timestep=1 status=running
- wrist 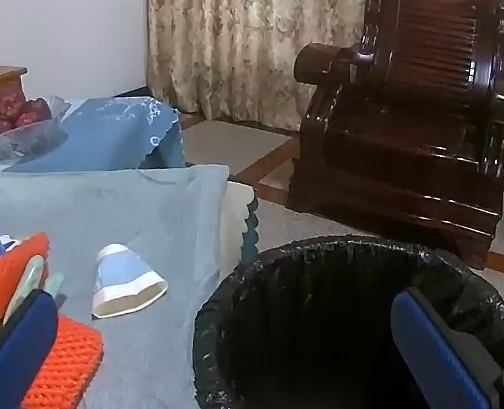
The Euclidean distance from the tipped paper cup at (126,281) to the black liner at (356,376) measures 35cm.
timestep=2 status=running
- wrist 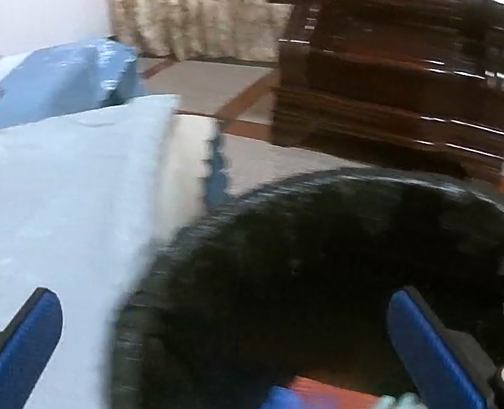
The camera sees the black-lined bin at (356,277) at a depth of 37cm.
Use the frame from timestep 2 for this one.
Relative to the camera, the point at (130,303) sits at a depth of 25cm.
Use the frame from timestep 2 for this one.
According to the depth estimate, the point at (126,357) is 21cm from the camera.
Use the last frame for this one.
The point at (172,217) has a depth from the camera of 38cm.
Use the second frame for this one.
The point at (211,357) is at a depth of 31cm.
